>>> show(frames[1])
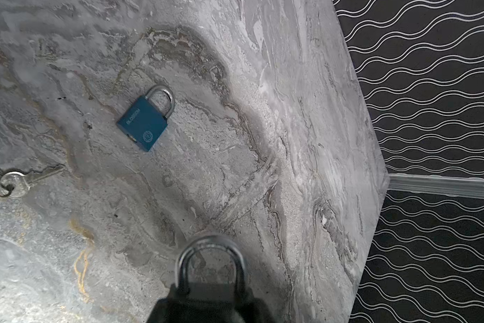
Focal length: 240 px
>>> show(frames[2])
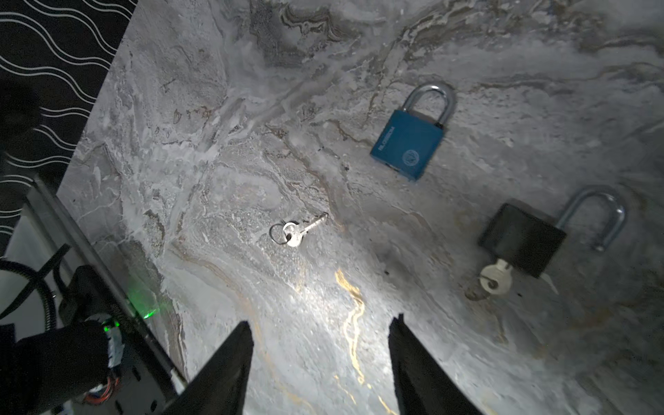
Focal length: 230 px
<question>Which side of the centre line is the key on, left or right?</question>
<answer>right</answer>
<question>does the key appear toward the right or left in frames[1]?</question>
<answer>left</answer>
